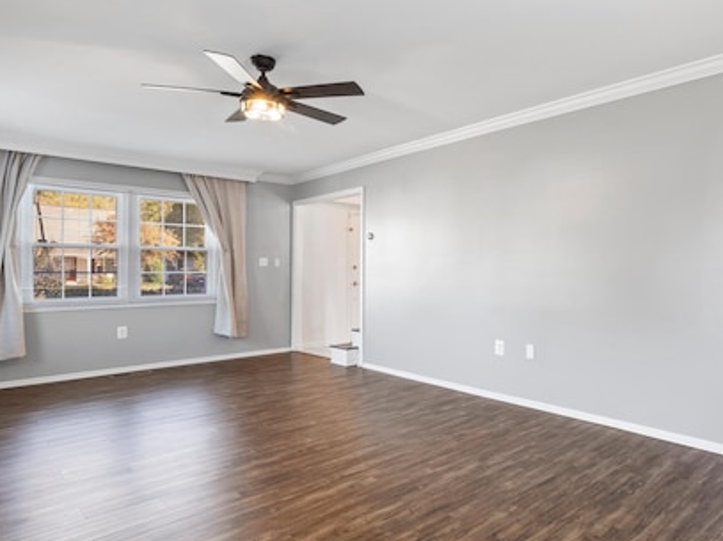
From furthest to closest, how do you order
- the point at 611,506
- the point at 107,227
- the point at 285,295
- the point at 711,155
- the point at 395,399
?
the point at 285,295 → the point at 107,227 → the point at 395,399 → the point at 711,155 → the point at 611,506

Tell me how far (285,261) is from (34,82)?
3738 mm

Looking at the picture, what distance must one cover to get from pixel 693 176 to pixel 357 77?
92.9 inches

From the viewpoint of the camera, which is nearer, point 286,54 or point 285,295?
point 286,54

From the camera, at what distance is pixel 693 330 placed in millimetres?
2891

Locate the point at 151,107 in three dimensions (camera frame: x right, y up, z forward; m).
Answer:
(-1.64, 1.30, 4.03)

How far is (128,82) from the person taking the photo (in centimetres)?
353

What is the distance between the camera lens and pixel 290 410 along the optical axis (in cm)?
404

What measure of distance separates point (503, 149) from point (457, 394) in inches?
91.1

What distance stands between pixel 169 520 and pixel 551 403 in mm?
2841

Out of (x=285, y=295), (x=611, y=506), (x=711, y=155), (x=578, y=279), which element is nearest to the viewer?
(x=611, y=506)

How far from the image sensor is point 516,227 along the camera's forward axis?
402 cm

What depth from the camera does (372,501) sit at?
7.93 feet

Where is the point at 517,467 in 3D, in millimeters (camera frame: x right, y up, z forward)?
(953, -1193, 2728)

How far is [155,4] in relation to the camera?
2.49m

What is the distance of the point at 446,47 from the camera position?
2.78 m

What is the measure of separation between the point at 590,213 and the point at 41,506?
12.6ft

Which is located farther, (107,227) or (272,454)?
(107,227)

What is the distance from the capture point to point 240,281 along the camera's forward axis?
6353 millimetres

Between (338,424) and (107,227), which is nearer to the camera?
(338,424)

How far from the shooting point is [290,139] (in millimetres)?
4911

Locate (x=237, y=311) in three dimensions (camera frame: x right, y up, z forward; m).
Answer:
(-1.55, -0.53, 6.31)

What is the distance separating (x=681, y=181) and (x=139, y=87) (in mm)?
3840
